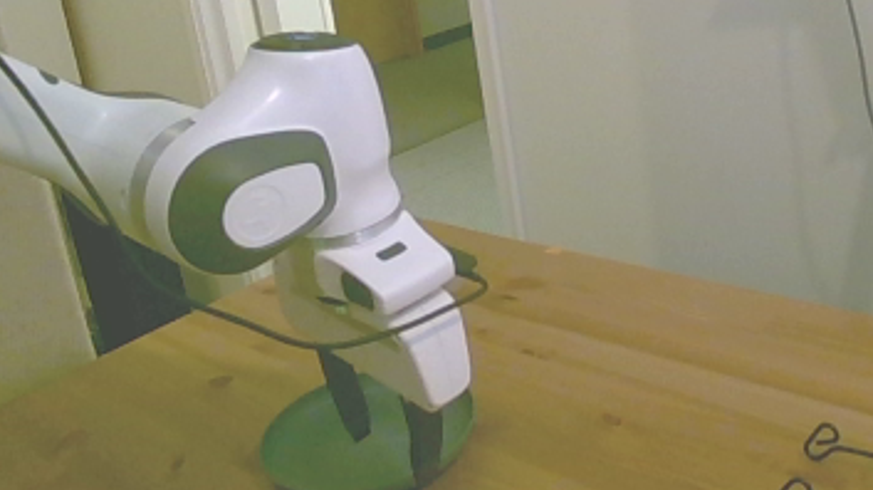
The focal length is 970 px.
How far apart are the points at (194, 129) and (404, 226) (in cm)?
16.4
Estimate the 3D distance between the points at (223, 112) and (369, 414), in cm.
32.5
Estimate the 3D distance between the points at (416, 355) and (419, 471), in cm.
13.6
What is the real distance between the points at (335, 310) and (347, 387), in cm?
9.1
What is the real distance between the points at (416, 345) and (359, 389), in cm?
17.6
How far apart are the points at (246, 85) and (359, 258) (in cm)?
13.8
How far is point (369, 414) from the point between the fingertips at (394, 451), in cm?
4.3
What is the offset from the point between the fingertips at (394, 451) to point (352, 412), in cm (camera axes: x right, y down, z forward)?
-3.6, -2.7, 1.5
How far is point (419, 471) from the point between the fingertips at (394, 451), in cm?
5.3
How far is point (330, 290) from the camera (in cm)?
66.1
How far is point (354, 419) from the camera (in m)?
0.79
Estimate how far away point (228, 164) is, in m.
0.57
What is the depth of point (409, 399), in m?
0.69
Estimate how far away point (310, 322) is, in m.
0.75
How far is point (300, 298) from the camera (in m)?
0.75
